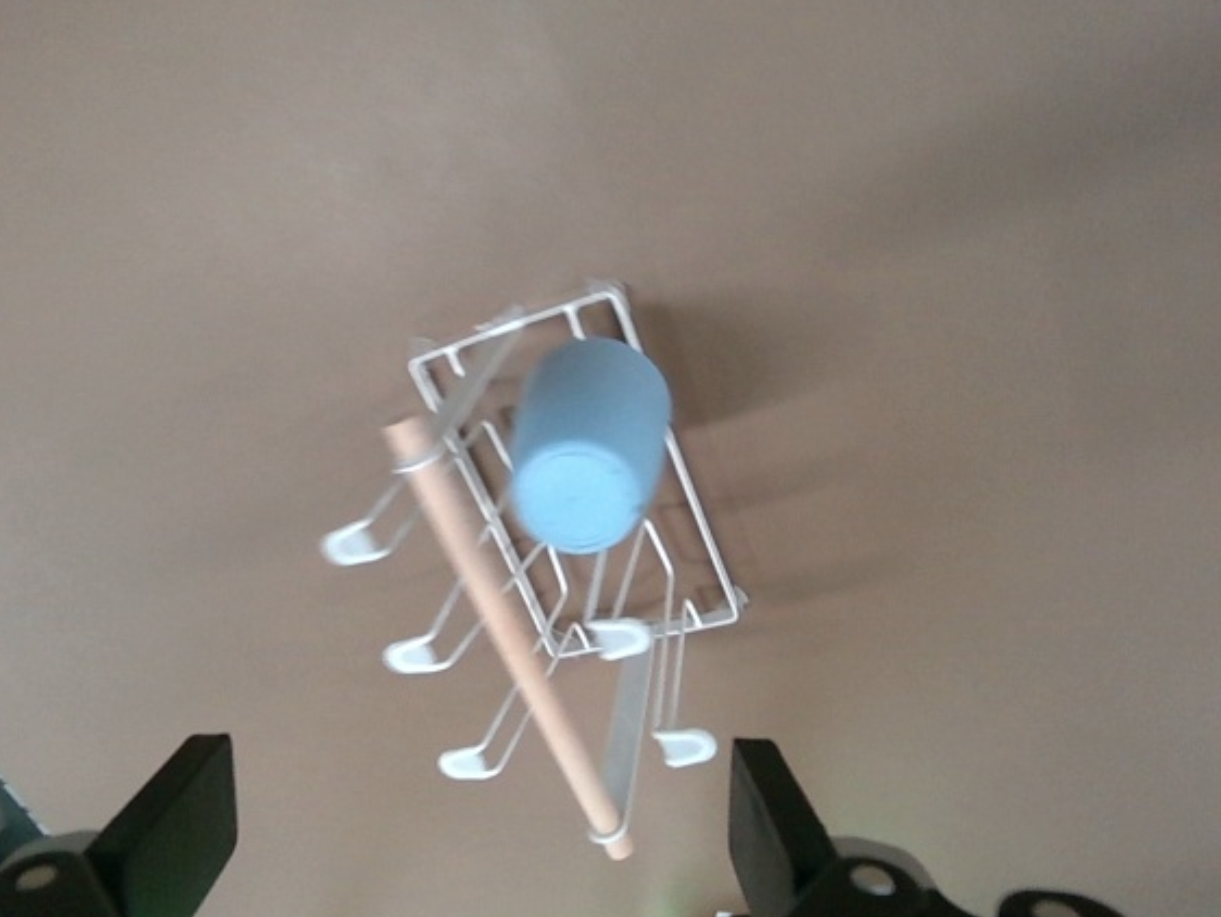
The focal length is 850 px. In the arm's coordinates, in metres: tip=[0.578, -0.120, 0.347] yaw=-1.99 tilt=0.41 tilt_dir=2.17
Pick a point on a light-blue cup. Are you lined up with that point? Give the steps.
Light-blue cup: pixel (587, 450)
Where the gripper would land: (617, 413)
Offset right in the image ≈ -0.009 m
Offset up in the image ≈ -0.009 m
Image right, in the arm's axes = (cos(yaw), sin(yaw)) = (cos(-1.99), sin(-1.99)) = (-0.407, -0.913)
Image up, in the arm's axes = (-sin(yaw), cos(yaw)) = (0.913, -0.407)
Move = offset right · image right + offset up · image up = -0.009 · (-0.407, -0.913) + (-0.009) · (0.913, -0.407) = (-0.005, 0.012) m
New position = tip + move = (0.578, -0.120) + (-0.005, 0.012) = (0.573, -0.108) m
Distance to move = √((-0.005)² + 0.012²) = 0.013 m
Lined up (within 0.02 m)? 0.013 < 0.02, so yes
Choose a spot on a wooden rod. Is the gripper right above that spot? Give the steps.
Wooden rod: pixel (496, 592)
Where the gripper would land: (617, 413)
Offset right in the image ≈ -0.047 m
Offset up in the image ≈ -0.072 m
Image right, in the arm's axes = (cos(yaw), sin(yaw)) = (cos(-1.99), sin(-1.99)) = (-0.407, -0.913)
Image up, in the arm's axes = (-sin(yaw), cos(yaw)) = (0.913, -0.407)
Move = offset right · image right + offset up · image up = -0.047 · (-0.407, -0.913) + (-0.072) · (0.913, -0.407) = (-0.047, 0.072) m
New position = tip + move = (0.578, -0.120) + (-0.047, 0.072) = (0.531, -0.048) m
Distance to move = √((-0.047)² + 0.072²) = 0.086 m
Lined up (within 0.02 m)? 0.086 ≥ 0.02, so no
